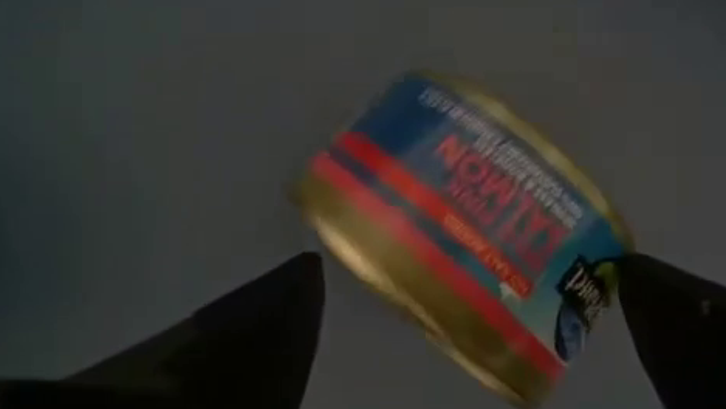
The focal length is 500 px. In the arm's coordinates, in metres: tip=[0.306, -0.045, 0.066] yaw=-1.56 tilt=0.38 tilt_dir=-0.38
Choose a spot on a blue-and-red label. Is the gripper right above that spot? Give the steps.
Blue-and-red label: pixel (460, 233)
Going straight down, the gripper lands at: (478, 280)
Error right in the image ≈ -0.008 m
Error up in the image ≈ 0.012 m
Image right, in the arm's axes = (cos(yaw), sin(yaw)) = (cos(-1.56), sin(-1.56)) = (0.011, -1.000)
Image up, in the arm's axes = (-sin(yaw), cos(yaw)) = (1.000, 0.011)
Move = error right × image right + error up × image up = -0.008 × (0.011, -1.000) + 0.012 × (1.000, 0.011) = (0.012, 0.008) m
Goal = tip + move = (0.306, -0.045) + (0.012, 0.008) = (0.318, -0.037) m
Length of the move = √(0.012² + 0.008²) = 0.014 m
Lined up (within 0.02 m)? 0.014 < 0.02, so yes
